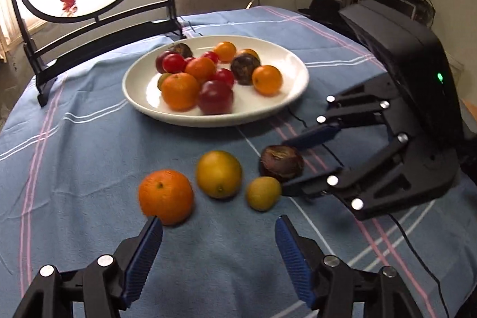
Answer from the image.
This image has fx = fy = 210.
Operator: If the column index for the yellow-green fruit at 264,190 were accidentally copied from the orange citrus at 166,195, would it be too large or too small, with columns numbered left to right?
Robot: too small
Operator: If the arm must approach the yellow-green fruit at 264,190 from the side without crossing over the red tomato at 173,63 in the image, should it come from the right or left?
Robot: right
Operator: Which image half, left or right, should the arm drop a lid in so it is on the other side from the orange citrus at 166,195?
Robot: right
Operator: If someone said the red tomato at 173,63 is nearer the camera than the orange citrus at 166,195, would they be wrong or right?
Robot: wrong
